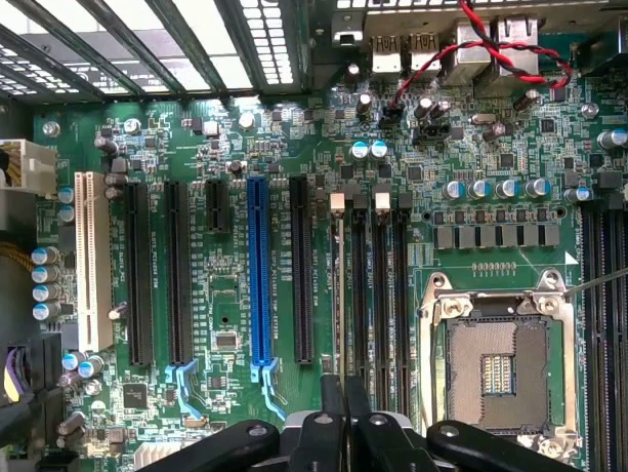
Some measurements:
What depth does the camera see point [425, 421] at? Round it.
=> Looks like 0.20 m.
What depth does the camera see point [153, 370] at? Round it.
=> Looks like 0.20 m.
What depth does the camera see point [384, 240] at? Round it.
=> Looks like 0.20 m.
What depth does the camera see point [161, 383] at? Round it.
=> Looks like 0.20 m.
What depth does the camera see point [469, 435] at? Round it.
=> Looks like 0.09 m.
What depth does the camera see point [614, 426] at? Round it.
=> Looks like 0.20 m.
